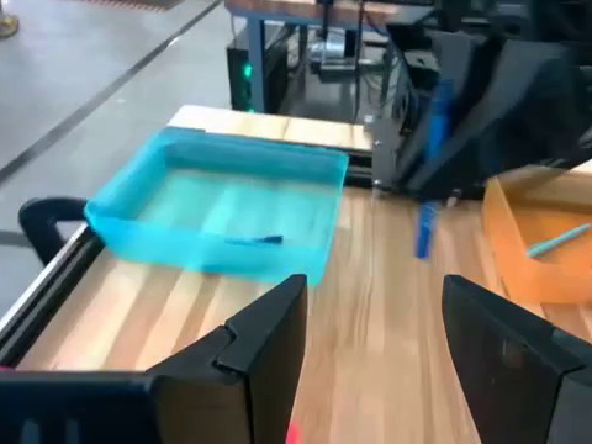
Q1. What is the current distance between the fingertips and the stick located at <438, 117>?
A1. My estimate: 0.111 meters.

